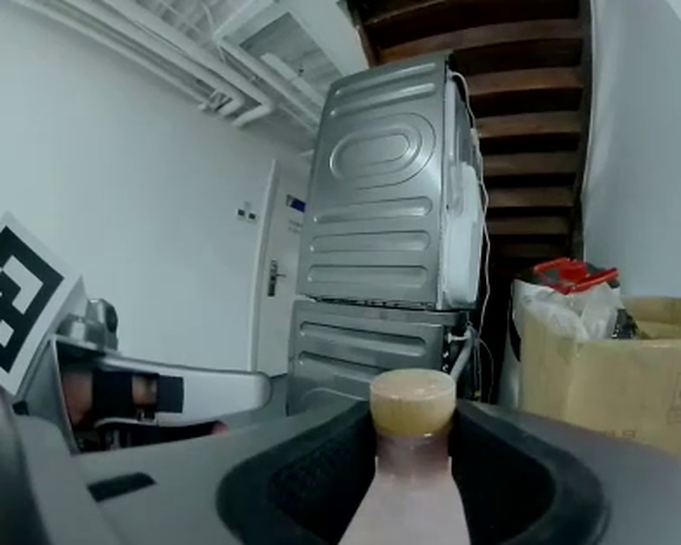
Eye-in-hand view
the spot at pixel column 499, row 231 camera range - 1.81 meters
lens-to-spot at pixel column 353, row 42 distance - 1.29 meters
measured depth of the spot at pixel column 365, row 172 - 0.76 meters
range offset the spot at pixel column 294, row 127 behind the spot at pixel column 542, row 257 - 0.87 meters
